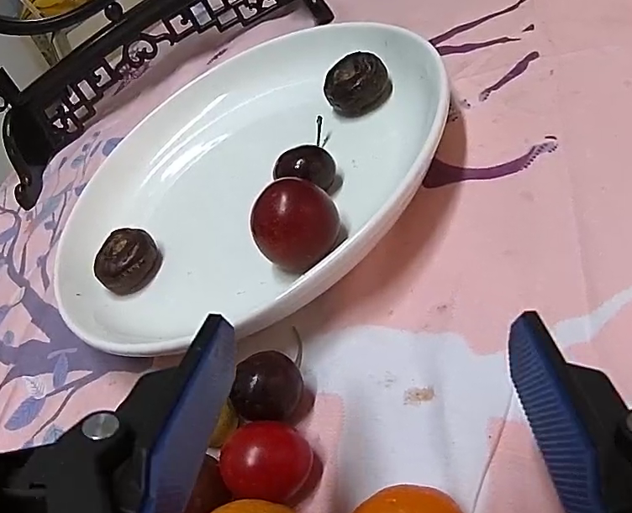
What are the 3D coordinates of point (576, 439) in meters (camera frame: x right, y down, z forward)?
(0.042, 0.032, 0.075)

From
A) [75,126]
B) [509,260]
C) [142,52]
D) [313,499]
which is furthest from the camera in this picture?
[75,126]

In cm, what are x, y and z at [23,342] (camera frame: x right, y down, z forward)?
(-21.3, 6.7, 33.0)

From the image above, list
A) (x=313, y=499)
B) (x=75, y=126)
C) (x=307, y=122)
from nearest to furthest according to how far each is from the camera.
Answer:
1. (x=313, y=499)
2. (x=307, y=122)
3. (x=75, y=126)

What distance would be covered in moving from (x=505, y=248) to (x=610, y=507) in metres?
0.146

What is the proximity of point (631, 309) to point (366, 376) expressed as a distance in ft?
0.327

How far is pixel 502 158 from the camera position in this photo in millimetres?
225

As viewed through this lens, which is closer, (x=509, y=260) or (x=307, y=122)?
(x=509, y=260)

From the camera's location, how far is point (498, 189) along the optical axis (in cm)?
21.6

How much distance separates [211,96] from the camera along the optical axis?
374 millimetres

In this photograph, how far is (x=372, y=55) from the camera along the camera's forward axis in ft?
0.946

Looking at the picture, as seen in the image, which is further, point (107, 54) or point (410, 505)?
point (107, 54)

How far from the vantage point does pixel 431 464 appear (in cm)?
15.8

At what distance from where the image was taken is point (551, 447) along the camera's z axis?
3.48 inches

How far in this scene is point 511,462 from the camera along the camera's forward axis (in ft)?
0.473

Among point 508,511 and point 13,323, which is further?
point 13,323

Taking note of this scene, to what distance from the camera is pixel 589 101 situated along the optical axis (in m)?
0.219

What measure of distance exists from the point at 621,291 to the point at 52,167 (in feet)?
1.913

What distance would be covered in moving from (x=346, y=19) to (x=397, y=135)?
0.704 feet

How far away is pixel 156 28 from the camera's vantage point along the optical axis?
1.628 ft

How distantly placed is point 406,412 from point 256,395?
0.174ft

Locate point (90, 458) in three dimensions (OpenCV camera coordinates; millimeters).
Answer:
(-36, 32, 72)

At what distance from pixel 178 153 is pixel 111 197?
0.195 ft
